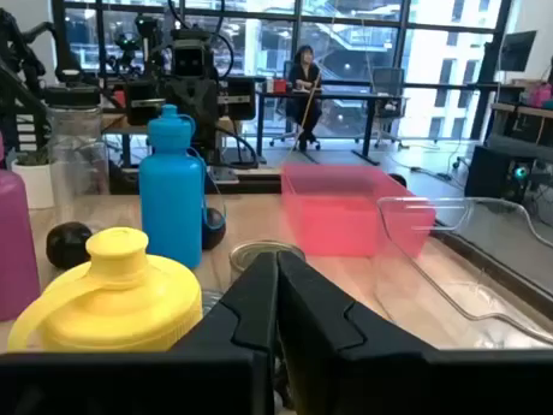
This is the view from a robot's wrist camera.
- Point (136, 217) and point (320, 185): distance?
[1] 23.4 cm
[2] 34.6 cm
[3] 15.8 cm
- [2]
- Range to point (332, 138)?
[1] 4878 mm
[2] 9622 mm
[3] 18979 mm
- [1]
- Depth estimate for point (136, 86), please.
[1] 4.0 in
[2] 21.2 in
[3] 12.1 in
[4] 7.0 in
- [2]
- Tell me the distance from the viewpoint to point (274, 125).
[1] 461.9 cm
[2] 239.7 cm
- [1]
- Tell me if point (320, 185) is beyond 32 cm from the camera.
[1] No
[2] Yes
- [2]
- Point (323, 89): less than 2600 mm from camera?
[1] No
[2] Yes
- [1]
